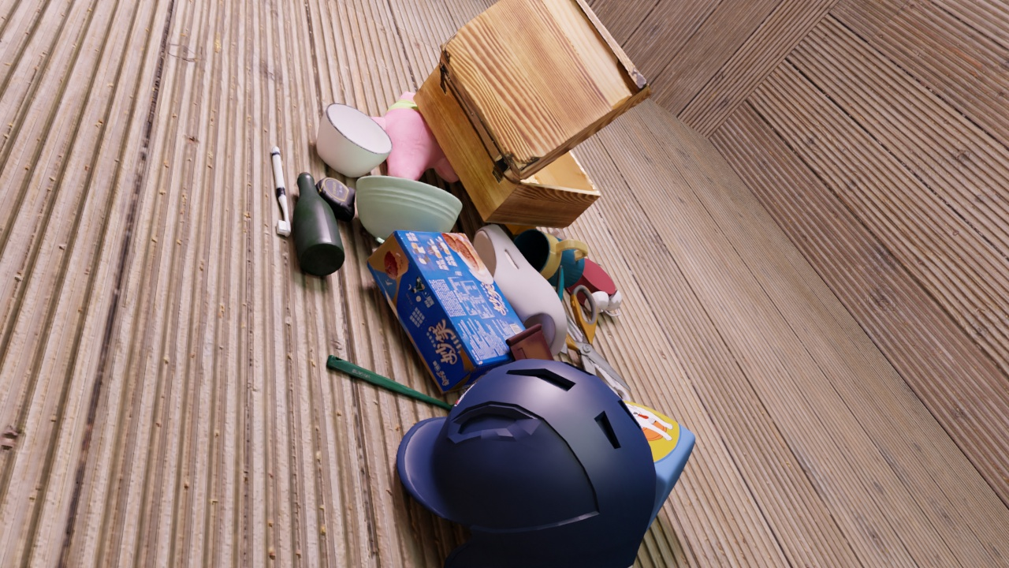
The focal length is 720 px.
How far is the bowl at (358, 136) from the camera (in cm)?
111.3
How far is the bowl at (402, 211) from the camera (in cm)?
100.9
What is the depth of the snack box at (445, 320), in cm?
94.2
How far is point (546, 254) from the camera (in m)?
1.144
